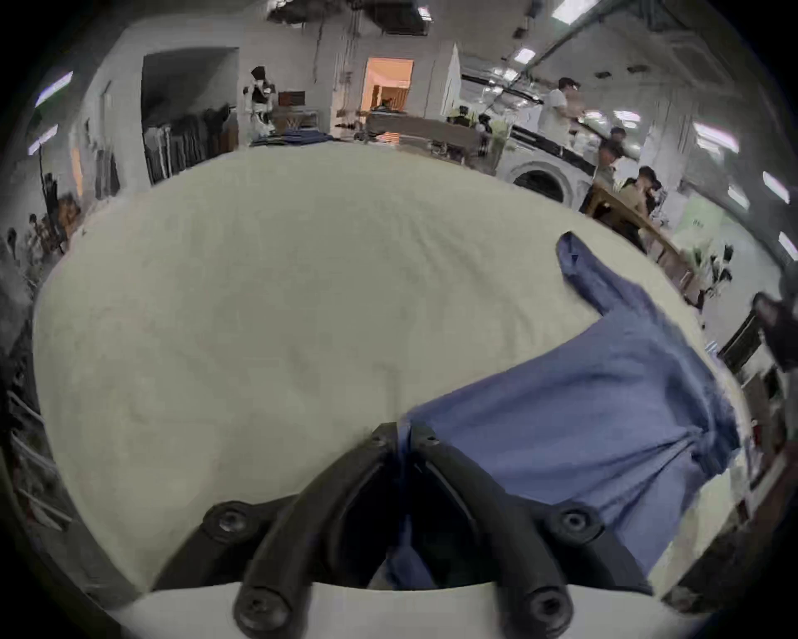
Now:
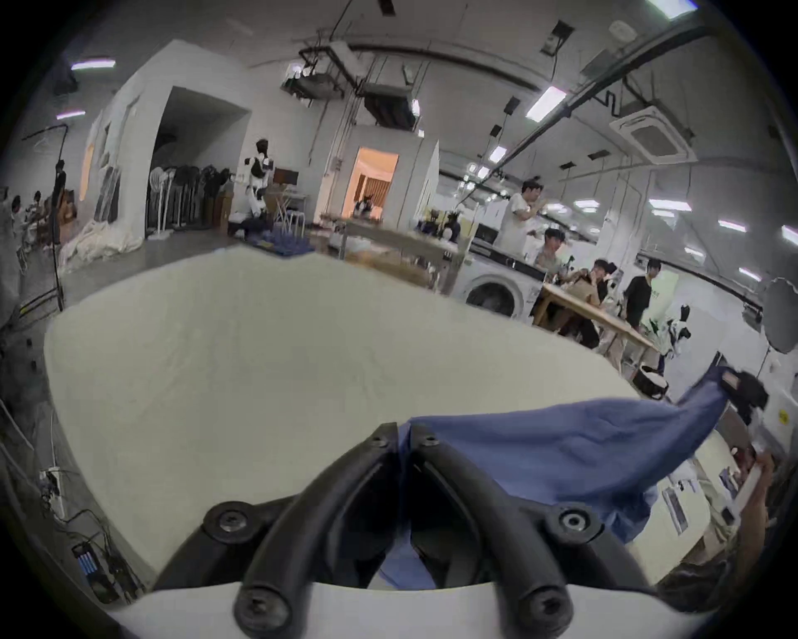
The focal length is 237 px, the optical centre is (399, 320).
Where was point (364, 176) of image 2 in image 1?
[378, 86]
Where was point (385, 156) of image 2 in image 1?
[399, 63]
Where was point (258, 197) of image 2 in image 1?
[265, 121]
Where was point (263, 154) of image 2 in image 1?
[262, 80]
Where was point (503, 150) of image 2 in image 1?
[530, 52]
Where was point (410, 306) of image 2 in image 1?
[455, 175]
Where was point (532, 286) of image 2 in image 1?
[582, 179]
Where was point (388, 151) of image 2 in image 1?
[401, 58]
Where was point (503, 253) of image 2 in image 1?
[550, 140]
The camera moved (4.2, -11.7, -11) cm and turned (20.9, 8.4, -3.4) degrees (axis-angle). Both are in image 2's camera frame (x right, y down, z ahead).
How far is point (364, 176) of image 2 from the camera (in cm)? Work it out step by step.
In image 1: (378, 86)
Lens distortion: too large to triangulate
Depth ~ 587.6 cm
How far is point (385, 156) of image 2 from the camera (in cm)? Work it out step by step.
In image 1: (399, 63)
Lens distortion: too large to triangulate
Depth ~ 547.0 cm
